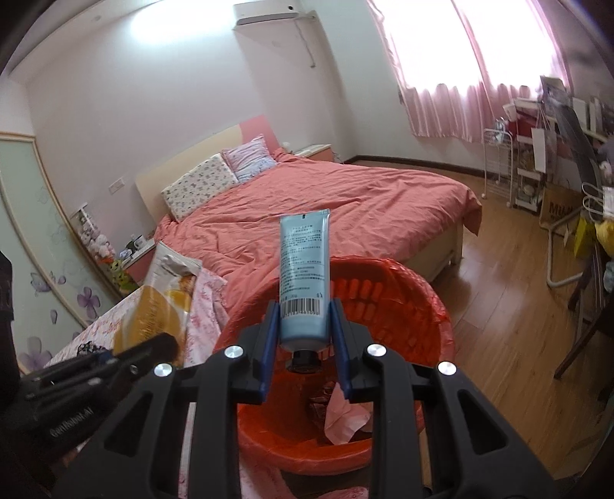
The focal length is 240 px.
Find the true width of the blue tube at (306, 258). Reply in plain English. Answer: 0.026 m wide.
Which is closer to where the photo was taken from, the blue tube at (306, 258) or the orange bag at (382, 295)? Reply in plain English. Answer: That's the blue tube.
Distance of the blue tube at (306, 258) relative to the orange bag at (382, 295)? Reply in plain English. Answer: I'd say 0.214 m.
